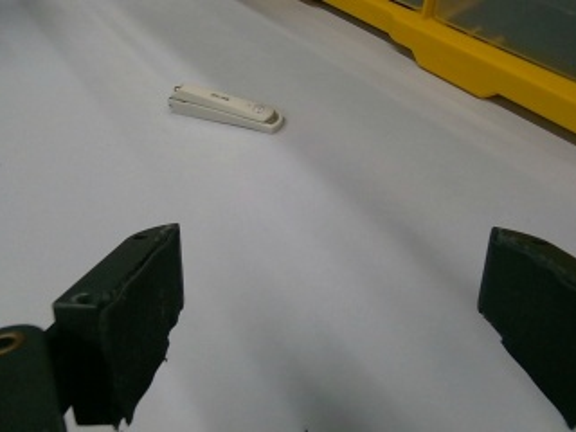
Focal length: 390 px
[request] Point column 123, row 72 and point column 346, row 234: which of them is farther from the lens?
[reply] point column 123, row 72
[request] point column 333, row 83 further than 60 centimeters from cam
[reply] no
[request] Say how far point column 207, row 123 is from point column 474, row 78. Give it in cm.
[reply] ~16 centimeters
